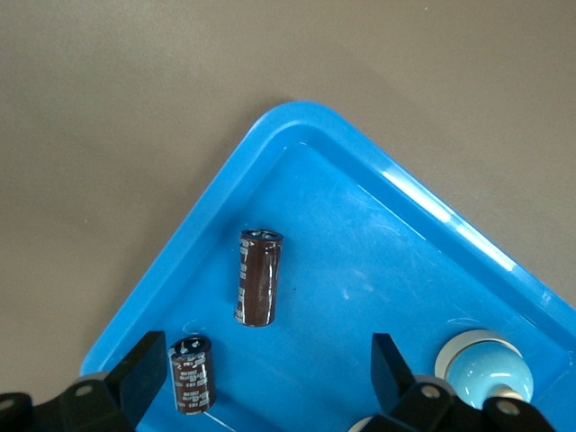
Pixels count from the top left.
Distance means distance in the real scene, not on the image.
What's the straight distance from the spot at (189, 111) over to the spot at (247, 249)?
Answer:
about 0.102 m
what is distance of the spot at (108, 297) to the camera
Answer:
about 0.260 m
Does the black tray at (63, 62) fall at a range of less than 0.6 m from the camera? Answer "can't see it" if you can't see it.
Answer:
can't see it
Give the pixel coordinates of the tray. Answer "can't see it" if you can't see it.
Answer:
(379, 243)
